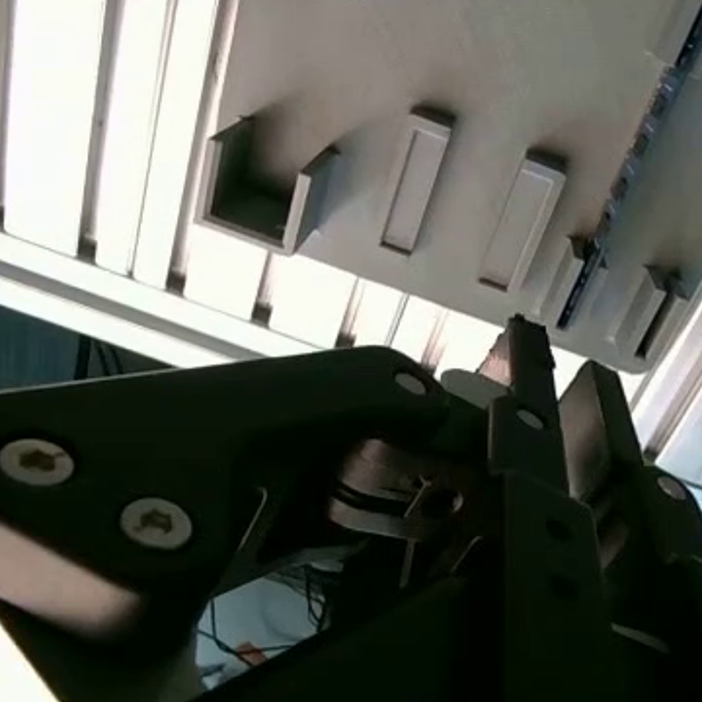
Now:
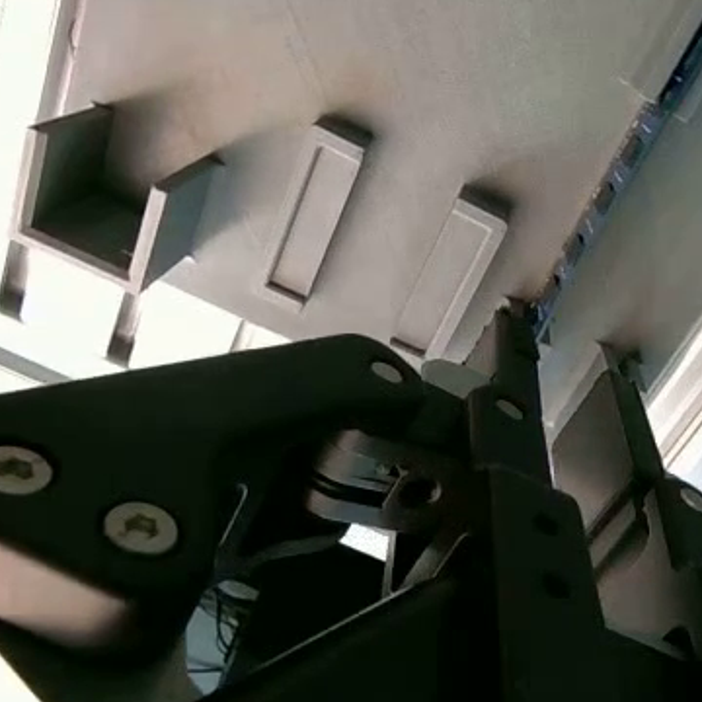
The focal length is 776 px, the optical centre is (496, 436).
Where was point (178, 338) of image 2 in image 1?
[305, 300]
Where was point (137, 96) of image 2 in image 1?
[271, 107]
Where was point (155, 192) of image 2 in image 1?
[301, 176]
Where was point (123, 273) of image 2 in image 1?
[279, 243]
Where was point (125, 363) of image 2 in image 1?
[264, 324]
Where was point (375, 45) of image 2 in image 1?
[452, 47]
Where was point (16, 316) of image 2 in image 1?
[180, 294]
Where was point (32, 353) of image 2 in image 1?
[192, 324]
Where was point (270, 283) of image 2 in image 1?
[382, 243]
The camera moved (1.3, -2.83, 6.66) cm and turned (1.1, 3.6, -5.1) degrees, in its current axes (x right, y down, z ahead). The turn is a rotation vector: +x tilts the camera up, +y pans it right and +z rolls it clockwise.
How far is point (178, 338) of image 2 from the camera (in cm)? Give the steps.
In image 1: (305, 300)
Lens distortion: small
Without the rotation = (305, 300) rotated by (-1.1, -3.6, 5.1) degrees = (266, 294)
Shift in x = 266 - 178 = 88 px
Pixels from centre = 266 - 496 = -230 px
Depth = (focal length · move right - pixels from centre · move ahead) / shift = (776 · 1.3 - (-230) · 6.66) / 88 = (1008.8 - (-1531.8)) / 88 = 2540.6 / 88 = 28.9 cm
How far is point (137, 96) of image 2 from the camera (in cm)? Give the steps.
In image 1: (271, 107)
Lens distortion: small
Without the rotation = (271, 107) rotated by (-1.1, -3.6, 5.1) degrees = (249, 97)
Shift in x = 249 - 137 = 112 px
Pixels from centre = 249 - 496 = -247 px
Depth = (focal length · move right - pixels from centre · move ahead) / shift = (776 · 1.3 - (-247) · 6.66) / 112 = (1008.8 - (-1645.02)) / 112 = 2653.82 / 112 = 23.7 cm
